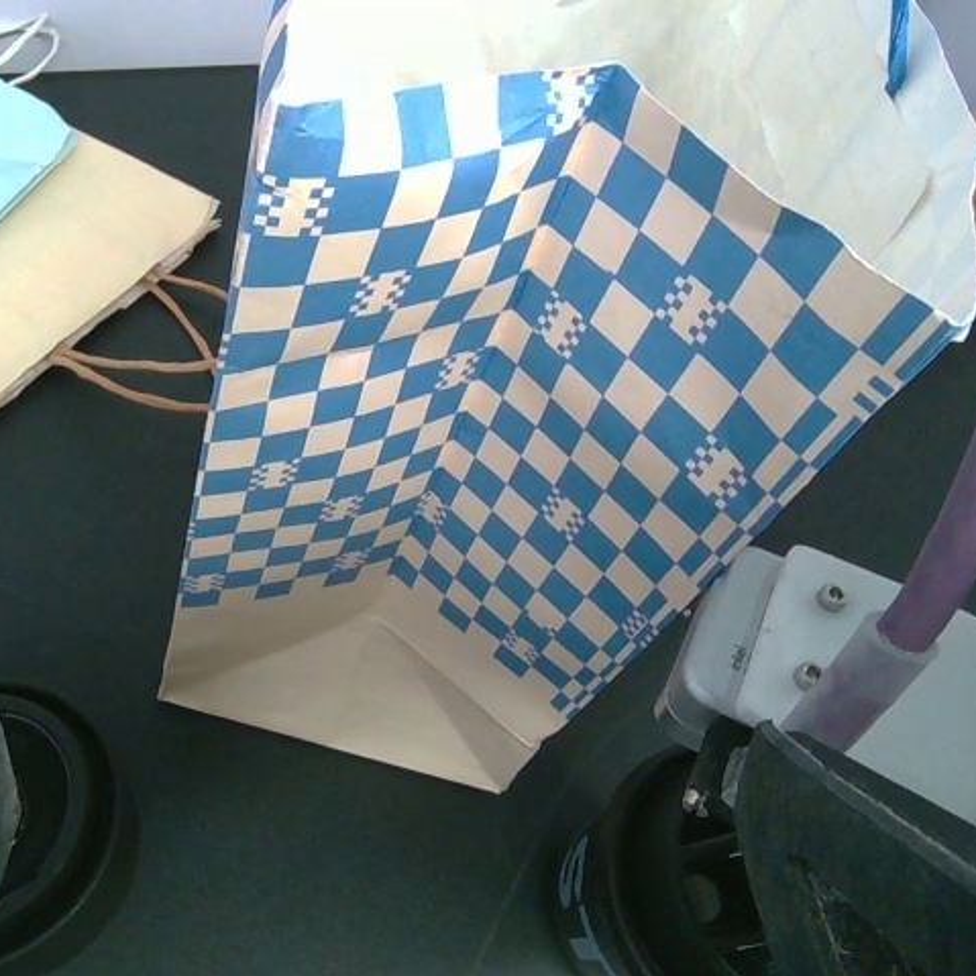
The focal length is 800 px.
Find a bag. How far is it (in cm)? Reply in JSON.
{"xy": [589, 265], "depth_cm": 16.3}
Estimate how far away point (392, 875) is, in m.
0.318
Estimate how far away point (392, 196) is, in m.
0.137
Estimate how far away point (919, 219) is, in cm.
15.8
